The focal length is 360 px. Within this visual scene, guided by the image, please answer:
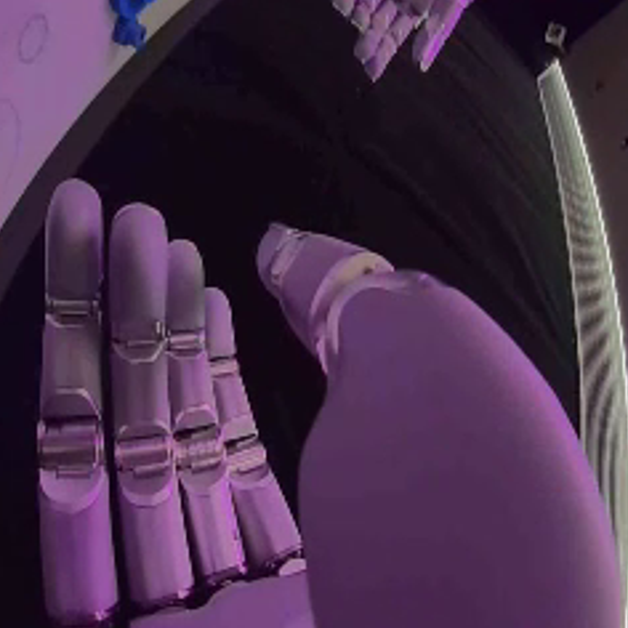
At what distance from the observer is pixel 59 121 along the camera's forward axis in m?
0.220

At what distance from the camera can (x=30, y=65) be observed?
0.518 ft

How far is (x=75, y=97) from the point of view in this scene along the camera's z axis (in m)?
0.225

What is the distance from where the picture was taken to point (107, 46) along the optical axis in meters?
0.232

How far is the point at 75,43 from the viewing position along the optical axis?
0.192 meters

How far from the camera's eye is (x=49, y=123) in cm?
20.7

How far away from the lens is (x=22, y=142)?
0.607 feet
